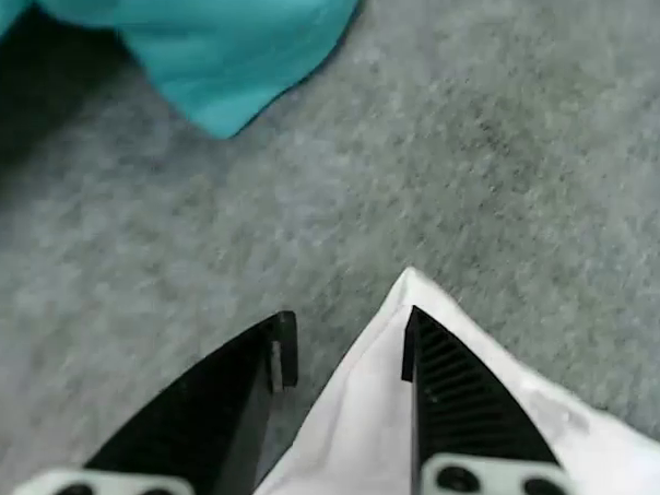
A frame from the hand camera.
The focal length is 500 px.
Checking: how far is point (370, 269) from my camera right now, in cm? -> 14
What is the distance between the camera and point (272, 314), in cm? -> 13
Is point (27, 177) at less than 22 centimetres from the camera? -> Yes
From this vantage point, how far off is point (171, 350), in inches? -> 5
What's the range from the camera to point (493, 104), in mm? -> 142
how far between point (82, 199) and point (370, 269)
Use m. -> 0.07
